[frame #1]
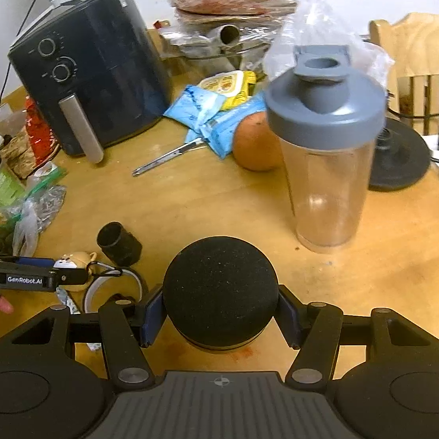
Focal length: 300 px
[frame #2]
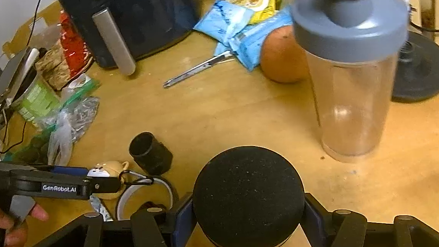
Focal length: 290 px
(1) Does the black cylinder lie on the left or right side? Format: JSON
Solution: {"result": "left"}
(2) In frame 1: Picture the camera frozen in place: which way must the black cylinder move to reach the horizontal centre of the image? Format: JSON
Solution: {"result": "right"}
